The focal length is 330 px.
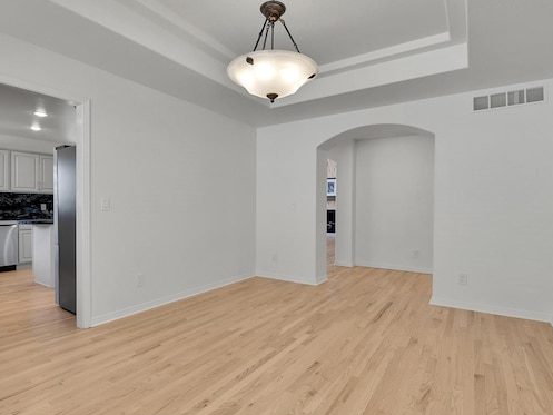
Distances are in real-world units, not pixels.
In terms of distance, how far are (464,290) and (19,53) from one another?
4919 mm

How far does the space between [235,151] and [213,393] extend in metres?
3.68

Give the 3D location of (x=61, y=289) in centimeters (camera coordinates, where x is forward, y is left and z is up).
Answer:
(364, 247, -95)

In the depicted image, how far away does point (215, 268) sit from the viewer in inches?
184

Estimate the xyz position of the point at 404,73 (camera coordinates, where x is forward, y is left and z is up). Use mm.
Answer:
(3554, -1309, 1372)

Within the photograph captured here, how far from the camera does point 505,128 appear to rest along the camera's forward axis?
374 centimetres

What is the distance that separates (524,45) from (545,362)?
2.50 metres

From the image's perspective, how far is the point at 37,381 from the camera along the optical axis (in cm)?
207

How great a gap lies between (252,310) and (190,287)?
3.41 ft

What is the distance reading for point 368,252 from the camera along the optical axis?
21.6 ft

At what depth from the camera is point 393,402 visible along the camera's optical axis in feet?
6.50

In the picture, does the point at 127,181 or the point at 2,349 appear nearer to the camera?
the point at 2,349

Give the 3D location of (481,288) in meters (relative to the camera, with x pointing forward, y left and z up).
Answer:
(3.82, -2.28, -0.92)

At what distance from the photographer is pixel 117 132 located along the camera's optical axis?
3354 mm

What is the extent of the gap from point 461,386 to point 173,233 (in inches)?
126

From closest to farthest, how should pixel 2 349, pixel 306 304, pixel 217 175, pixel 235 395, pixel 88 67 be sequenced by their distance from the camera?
pixel 235 395 < pixel 2 349 < pixel 88 67 < pixel 306 304 < pixel 217 175

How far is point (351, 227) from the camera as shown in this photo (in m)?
6.52

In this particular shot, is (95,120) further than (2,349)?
Yes

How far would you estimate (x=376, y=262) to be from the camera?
21.4ft

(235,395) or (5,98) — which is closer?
(235,395)

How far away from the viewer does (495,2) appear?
2.31 metres

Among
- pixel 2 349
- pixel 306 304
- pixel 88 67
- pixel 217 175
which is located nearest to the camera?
pixel 2 349

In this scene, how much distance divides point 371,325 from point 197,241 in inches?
93.6
